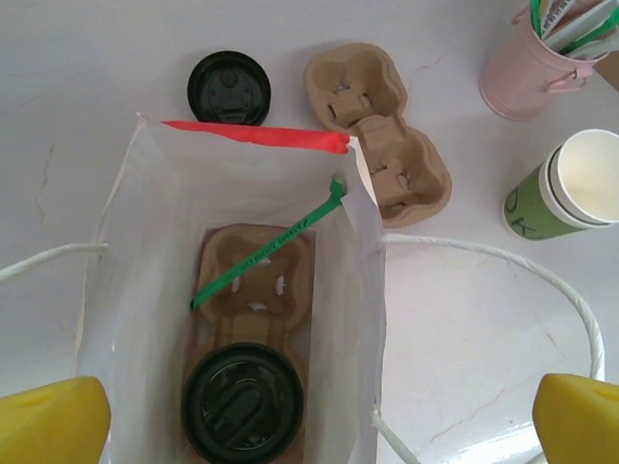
### depth of the spot at pixel (20,73)
The distance from the camera to the spot at pixel (20,73) is 49.6 centimetres.

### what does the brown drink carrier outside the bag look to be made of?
molded paper pulp or cardboard

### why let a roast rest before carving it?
Resting helps the meat hold on to its juices when you cut it.

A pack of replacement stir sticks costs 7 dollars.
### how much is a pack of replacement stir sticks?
A pack costs 7 dollars.

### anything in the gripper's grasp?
nothing

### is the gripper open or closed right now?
The gripper is open.

